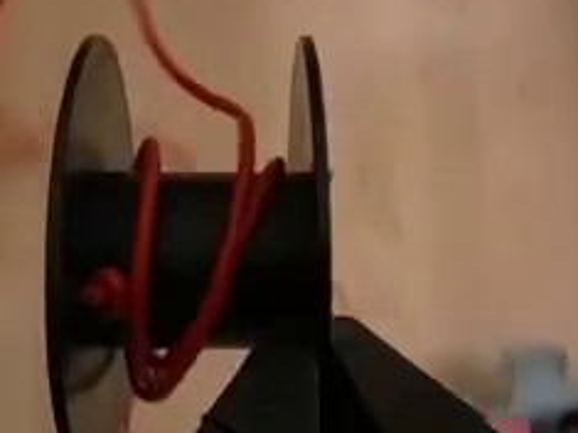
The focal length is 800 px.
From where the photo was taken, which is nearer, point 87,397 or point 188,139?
point 87,397

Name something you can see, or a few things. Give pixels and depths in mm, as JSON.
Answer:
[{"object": "small black spool", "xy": [188, 247], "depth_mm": 111}]

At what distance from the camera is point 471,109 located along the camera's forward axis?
15.50 inches

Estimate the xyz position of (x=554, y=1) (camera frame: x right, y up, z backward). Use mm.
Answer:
(151, 123, -465)

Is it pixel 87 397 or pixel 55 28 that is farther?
pixel 55 28

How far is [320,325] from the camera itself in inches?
3.99

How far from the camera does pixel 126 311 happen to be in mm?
108

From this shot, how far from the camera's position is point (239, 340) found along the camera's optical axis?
11.3cm

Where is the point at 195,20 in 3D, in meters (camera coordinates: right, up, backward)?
(-0.036, 0.074, -0.302)

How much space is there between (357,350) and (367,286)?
0.234 m

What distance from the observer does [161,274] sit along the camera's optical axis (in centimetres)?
11.0

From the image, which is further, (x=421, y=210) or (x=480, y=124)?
(x=480, y=124)

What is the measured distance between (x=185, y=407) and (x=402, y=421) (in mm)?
197

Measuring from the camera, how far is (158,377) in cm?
10.9

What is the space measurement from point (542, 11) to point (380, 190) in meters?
0.184

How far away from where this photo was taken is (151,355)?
4.31 inches

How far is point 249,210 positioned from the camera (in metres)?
0.112

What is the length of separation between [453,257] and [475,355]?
0.044 m
